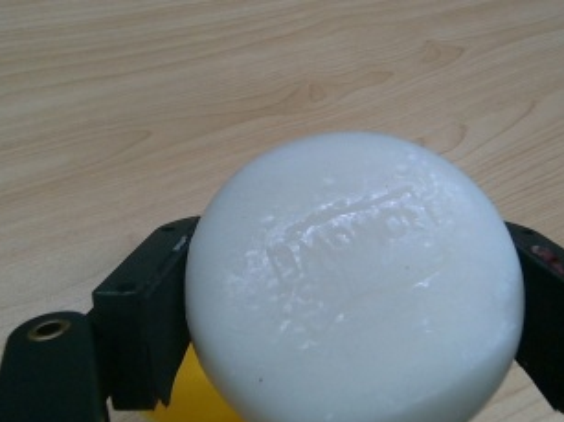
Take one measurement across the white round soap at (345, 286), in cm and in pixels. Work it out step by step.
True size: about 6.3 cm
Opposite edges: (186, 286), (520, 286)
Size in the image = 520 - 186 = 334 px
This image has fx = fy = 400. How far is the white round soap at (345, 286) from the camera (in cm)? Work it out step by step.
Depth = focal length * true size / size in the image = 400 * 6.3 / 334 = 7.5 cm
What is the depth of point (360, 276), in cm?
7.1
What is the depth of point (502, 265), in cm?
7.4
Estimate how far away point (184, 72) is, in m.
0.248
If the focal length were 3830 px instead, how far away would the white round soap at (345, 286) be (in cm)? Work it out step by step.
Depth = focal length * true size / size in the image = 3830 * 6.3 / 334 = 72.2 cm
